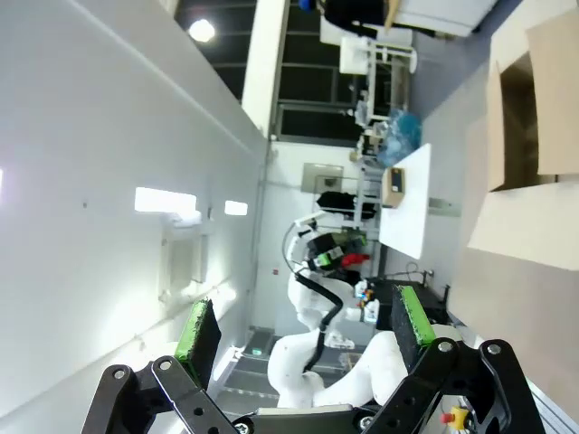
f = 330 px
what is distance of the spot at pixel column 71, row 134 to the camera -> 145.0 centimetres
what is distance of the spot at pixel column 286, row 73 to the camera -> 540.5 centimetres
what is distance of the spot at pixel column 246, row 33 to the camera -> 487.9 centimetres
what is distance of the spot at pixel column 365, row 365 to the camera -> 90.1 centimetres
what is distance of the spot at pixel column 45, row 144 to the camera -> 127.4 centimetres
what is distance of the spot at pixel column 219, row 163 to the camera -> 362.6 centimetres
